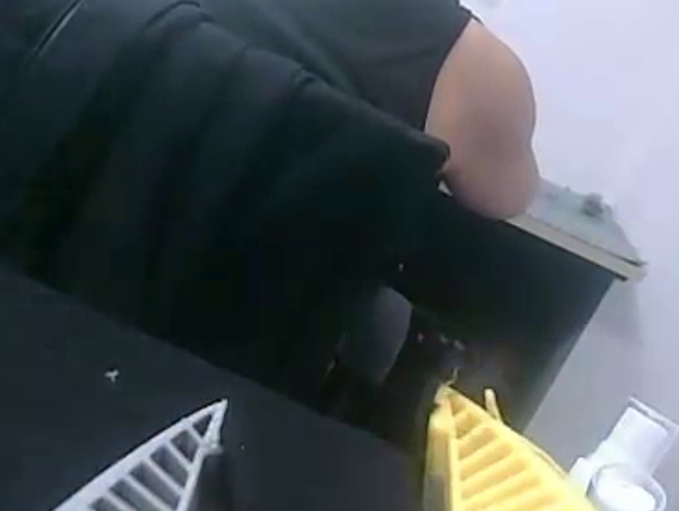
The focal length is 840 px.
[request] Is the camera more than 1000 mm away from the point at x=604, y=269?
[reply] yes
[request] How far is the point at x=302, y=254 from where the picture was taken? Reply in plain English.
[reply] I'd say 571 mm.
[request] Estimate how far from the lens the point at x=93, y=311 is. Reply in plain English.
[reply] I'd say 463 mm.
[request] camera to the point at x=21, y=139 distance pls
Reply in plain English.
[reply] It's 510 mm away.
